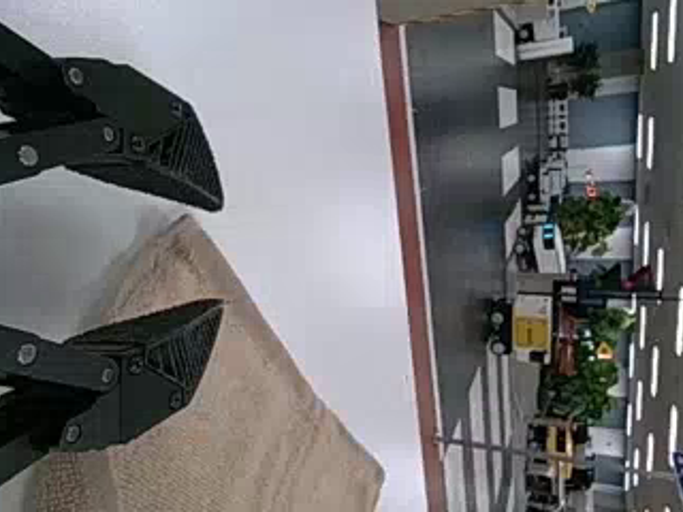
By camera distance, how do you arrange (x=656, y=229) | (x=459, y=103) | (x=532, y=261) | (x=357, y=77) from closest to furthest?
(x=357, y=77)
(x=459, y=103)
(x=532, y=261)
(x=656, y=229)

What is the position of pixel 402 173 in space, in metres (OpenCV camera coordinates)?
(0.396, -0.527, 2.940)

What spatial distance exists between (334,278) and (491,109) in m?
5.866

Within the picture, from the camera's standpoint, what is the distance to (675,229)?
8094 mm

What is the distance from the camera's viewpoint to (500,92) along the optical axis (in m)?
6.127

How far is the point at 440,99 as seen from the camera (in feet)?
11.972

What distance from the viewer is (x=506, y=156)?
6.592m

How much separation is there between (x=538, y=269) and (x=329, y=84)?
691.0 cm

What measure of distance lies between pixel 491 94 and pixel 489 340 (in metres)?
3.036

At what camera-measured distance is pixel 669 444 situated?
784.4 centimetres

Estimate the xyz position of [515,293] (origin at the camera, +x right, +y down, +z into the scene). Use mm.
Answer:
(2537, 542, 6521)

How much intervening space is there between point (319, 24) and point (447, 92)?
377.5 cm

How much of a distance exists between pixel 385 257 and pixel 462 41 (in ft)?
14.726

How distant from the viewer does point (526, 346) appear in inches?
201.23

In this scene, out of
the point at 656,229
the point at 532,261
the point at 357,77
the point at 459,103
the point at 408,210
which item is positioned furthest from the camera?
the point at 656,229

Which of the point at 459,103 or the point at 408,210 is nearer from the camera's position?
the point at 408,210

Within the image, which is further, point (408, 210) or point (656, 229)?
point (656, 229)

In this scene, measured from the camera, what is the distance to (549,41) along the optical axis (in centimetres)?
774.4

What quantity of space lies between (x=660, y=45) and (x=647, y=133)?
233.4 centimetres

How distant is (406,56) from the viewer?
2.952m

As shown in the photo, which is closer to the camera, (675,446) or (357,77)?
(357,77)

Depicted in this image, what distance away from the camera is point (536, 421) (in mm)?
7291

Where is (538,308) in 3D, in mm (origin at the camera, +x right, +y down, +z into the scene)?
(2241, 592, 5052)
